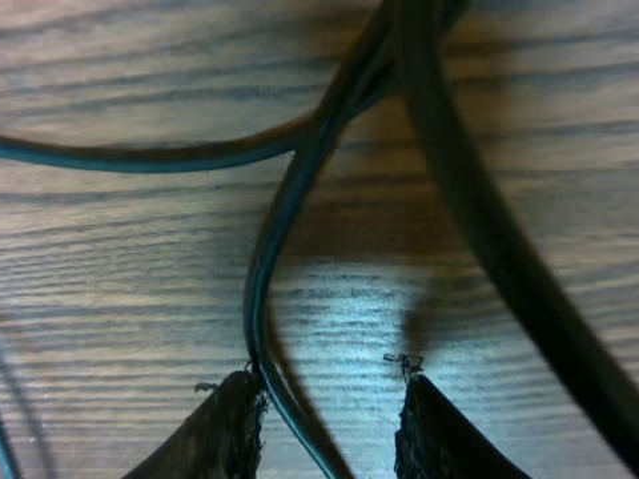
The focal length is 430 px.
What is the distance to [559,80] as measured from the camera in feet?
0.233

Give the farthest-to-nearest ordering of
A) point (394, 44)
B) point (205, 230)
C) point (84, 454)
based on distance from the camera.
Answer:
1. point (84, 454)
2. point (205, 230)
3. point (394, 44)

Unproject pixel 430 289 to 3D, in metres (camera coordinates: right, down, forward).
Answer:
(0.024, 0.011, 0.092)

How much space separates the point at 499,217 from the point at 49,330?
11.1 centimetres

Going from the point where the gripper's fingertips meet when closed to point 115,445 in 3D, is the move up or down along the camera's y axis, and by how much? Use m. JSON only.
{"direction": "down", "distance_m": 0.026}

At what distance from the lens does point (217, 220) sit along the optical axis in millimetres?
92

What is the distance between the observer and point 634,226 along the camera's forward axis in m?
0.080

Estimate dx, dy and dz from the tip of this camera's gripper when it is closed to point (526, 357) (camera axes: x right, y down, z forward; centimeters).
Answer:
(4.3, -0.8, 0.1)

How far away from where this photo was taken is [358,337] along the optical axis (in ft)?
0.327

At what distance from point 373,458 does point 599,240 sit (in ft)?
0.261

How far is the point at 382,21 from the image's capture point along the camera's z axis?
0.233 feet

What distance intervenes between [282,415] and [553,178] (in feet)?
0.278

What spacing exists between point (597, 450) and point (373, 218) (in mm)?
84

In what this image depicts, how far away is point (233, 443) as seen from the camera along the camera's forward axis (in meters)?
0.070

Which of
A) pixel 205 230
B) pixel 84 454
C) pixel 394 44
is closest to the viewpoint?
pixel 394 44

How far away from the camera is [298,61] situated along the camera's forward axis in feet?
0.249

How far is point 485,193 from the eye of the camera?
8.0 cm

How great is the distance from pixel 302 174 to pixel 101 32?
44mm

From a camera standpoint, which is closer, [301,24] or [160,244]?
[301,24]

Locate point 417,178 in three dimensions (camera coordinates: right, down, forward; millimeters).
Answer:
(19, -12, 82)

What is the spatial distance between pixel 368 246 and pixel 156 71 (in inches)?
2.07

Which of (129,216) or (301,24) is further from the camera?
(129,216)

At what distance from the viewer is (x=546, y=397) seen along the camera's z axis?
100mm

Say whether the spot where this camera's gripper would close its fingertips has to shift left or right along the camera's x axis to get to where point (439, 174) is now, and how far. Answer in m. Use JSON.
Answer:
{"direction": "right", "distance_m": 0.019}

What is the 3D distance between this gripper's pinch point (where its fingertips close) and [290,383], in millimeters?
18

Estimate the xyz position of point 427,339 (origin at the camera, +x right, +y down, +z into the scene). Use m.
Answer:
(0.025, 0.023, 0.098)

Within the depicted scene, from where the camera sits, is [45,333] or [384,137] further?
[45,333]
